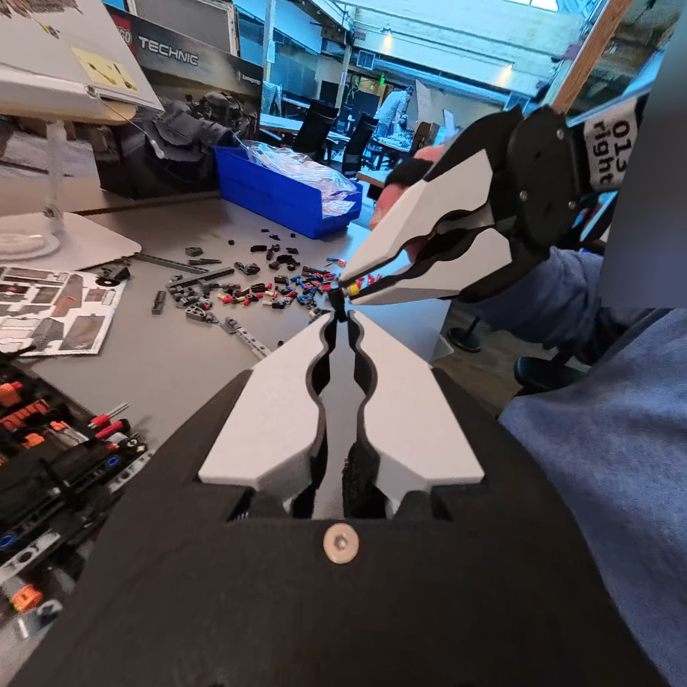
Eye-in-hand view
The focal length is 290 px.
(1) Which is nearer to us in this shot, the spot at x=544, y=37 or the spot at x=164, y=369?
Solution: The spot at x=164, y=369
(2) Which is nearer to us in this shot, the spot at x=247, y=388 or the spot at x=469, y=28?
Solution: The spot at x=247, y=388
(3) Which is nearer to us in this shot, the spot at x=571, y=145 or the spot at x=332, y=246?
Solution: The spot at x=571, y=145
